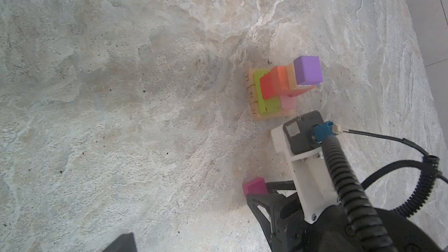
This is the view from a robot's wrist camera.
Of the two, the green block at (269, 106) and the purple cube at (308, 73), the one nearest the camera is the purple cube.
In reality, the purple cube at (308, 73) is 3.4 centimeters wide.
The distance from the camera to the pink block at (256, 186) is 31.3 centimeters.
